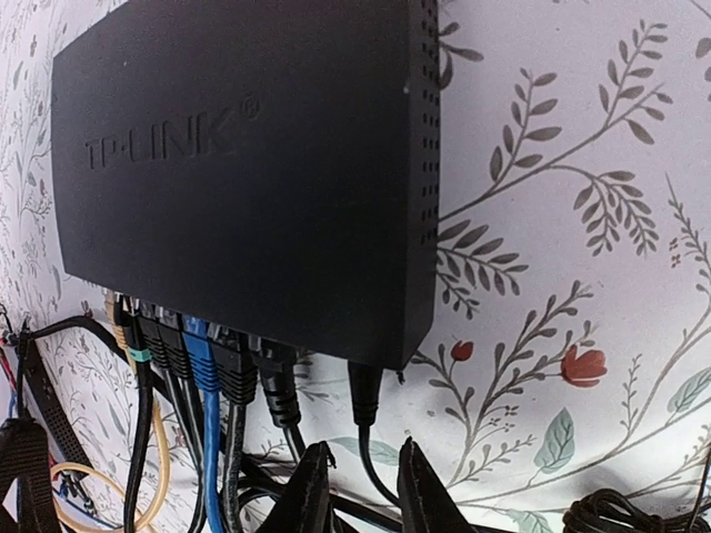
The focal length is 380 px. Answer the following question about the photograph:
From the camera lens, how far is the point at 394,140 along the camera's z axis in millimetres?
63

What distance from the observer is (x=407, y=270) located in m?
0.07

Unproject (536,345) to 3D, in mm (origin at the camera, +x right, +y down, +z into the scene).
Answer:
(44, 20, 85)

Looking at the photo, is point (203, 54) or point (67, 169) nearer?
point (203, 54)

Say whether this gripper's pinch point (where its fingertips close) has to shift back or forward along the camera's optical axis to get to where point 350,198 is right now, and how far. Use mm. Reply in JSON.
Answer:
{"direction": "back", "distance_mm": 24}

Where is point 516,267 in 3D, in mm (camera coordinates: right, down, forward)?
(37, 1, 83)

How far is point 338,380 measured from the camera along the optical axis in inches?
4.49

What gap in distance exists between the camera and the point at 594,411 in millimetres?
81

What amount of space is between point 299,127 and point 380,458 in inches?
4.09

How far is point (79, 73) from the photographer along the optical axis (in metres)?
0.10

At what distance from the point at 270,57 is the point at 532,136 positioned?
0.06 metres

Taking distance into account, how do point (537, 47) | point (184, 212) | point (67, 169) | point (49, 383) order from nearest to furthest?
point (537, 47), point (184, 212), point (67, 169), point (49, 383)

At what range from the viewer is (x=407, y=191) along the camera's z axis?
0.212ft

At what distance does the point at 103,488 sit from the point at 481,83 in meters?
0.50

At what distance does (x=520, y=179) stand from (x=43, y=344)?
1.283ft

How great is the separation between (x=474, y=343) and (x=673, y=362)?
0.05 meters

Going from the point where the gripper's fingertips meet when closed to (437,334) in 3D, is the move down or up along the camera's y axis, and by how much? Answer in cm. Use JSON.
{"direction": "up", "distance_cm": 3.4}

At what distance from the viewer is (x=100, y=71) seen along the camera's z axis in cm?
9.6

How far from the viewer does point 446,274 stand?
0.09 metres

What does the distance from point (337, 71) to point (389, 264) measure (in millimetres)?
38

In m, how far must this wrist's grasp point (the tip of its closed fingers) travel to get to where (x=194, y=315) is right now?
0.06

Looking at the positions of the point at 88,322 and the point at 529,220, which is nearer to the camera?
the point at 529,220

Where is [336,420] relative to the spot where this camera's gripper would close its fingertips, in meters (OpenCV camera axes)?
(-0.008, 0.000, 0.026)

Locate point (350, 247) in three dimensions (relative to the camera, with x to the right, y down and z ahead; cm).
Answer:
(-0.1, -0.3, 7.2)

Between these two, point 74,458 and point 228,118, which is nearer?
point 228,118

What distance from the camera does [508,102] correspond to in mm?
75

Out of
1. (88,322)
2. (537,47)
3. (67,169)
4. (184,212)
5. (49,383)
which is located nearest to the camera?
(537,47)
